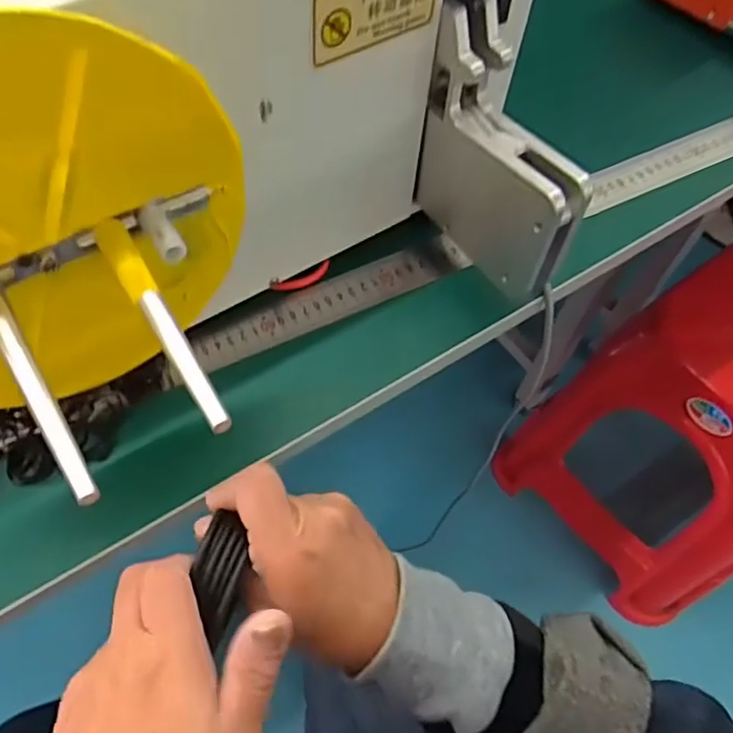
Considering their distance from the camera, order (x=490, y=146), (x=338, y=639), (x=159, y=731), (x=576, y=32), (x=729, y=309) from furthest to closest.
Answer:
(x=729, y=309), (x=576, y=32), (x=490, y=146), (x=338, y=639), (x=159, y=731)

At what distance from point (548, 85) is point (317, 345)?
1.617 feet

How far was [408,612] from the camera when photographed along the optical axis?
260mm

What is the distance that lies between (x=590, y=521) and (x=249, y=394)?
0.826 metres

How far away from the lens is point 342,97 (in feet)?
1.273

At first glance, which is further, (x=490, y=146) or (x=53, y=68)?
(x=490, y=146)

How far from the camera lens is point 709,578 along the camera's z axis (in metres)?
0.978

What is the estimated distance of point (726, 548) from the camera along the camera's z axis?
925 mm

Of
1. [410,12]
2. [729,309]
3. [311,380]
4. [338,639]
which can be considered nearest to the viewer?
[338,639]

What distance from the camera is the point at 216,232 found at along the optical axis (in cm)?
32.5

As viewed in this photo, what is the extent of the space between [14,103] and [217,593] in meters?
0.200

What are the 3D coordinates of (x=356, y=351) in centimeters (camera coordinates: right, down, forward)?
(-0.9, -0.9, 48.1)

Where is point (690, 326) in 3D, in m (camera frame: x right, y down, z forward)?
(0.429, -0.047, 0.894)

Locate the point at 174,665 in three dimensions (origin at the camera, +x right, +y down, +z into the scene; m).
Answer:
(-0.069, 0.108, 0.209)

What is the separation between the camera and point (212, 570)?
250 millimetres

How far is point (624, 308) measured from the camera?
1.230m

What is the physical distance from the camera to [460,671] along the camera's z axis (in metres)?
0.259

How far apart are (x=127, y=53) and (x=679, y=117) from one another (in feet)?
1.937

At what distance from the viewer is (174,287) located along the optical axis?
33.8 centimetres

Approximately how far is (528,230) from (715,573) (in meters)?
0.811

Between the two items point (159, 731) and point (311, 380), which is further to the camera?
point (311, 380)

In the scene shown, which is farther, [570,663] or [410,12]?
[410,12]

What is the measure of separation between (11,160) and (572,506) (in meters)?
1.048
